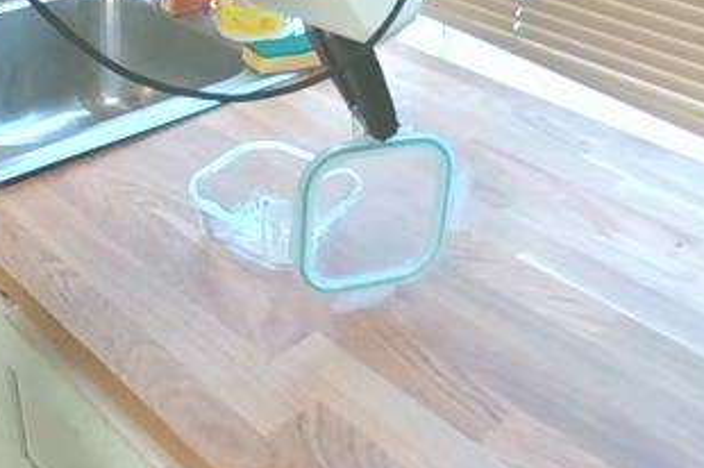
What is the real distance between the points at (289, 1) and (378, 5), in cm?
10.8
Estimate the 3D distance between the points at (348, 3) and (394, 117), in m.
0.153
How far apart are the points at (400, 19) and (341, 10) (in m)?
0.037
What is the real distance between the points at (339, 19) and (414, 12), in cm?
4.7
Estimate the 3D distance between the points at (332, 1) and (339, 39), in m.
0.057
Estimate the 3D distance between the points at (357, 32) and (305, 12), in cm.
6.7
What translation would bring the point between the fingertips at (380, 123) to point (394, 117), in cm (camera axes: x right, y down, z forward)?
0.8, -0.5, -0.8
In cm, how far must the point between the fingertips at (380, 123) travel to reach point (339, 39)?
8.7
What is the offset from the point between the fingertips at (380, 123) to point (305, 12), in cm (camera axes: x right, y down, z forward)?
-5.9, -7.0, -5.8
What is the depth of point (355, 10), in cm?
49.8
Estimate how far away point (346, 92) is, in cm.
62.8
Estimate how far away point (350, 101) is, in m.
0.631
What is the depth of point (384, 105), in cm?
62.3
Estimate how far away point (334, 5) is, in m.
0.529
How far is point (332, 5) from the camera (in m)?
0.532
